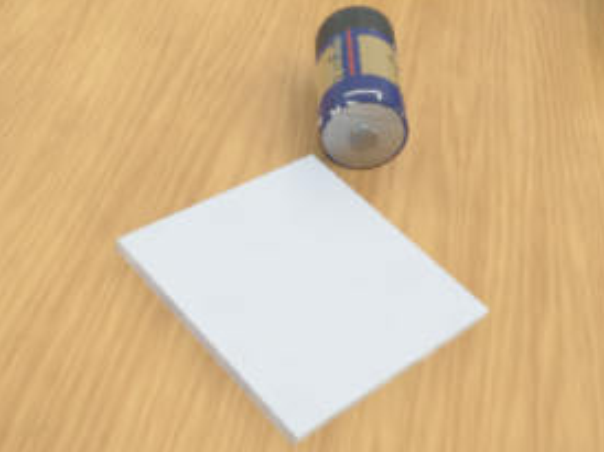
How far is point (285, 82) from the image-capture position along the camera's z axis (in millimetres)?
283

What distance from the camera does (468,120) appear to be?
292 millimetres

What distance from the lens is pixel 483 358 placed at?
21.6cm

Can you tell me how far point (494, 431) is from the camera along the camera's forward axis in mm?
201

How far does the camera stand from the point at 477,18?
343 mm

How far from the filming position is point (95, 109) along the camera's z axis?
251 mm

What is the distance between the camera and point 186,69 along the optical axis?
0.906 ft

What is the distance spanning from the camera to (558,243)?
0.256 meters
